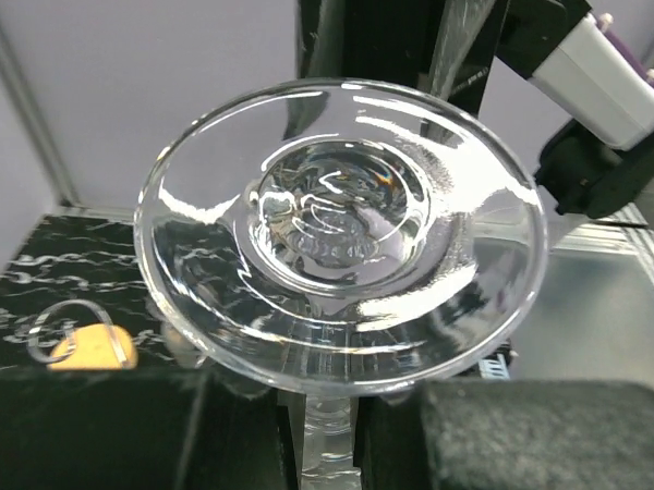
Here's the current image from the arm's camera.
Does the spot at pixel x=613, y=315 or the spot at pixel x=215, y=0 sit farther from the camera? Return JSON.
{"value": "spot at pixel x=613, y=315"}

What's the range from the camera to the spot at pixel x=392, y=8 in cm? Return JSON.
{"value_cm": 18.7}

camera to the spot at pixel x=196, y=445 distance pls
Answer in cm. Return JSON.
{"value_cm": 4.2}

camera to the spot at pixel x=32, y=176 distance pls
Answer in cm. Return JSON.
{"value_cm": 80.6}

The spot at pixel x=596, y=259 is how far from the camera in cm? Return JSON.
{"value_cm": 90.3}

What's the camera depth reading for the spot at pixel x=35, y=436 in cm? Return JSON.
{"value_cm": 3.1}

